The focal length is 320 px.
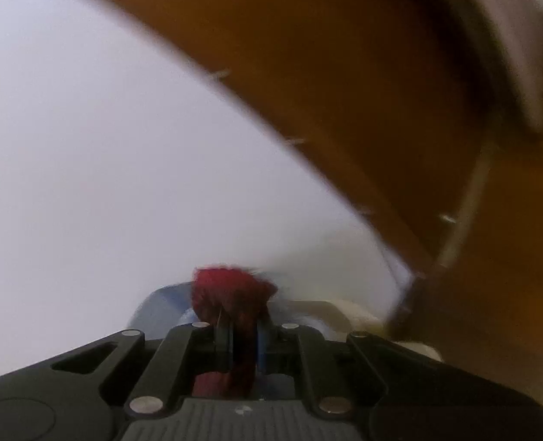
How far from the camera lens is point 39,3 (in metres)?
0.217

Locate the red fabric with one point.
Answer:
(231, 292)

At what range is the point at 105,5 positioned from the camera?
25.2 centimetres

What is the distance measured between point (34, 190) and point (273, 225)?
303mm

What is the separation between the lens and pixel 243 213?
40.6cm

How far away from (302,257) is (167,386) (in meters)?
0.407

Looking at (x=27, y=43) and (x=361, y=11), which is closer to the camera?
(x=27, y=43)

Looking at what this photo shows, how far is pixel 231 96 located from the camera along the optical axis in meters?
0.358

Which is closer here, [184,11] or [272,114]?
[184,11]

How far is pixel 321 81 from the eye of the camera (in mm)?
373

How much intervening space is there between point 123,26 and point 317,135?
10.62 inches

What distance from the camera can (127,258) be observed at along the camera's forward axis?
1.146 feet

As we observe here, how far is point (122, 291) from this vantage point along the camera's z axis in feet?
1.159

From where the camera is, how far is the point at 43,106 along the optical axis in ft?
0.865

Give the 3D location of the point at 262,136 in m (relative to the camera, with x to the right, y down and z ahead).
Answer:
(-0.011, -0.107, 0.394)

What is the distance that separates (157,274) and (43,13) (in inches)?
13.66

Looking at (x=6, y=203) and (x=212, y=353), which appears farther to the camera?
(x=6, y=203)

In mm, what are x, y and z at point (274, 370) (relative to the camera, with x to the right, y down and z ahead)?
(2, 44, 86)
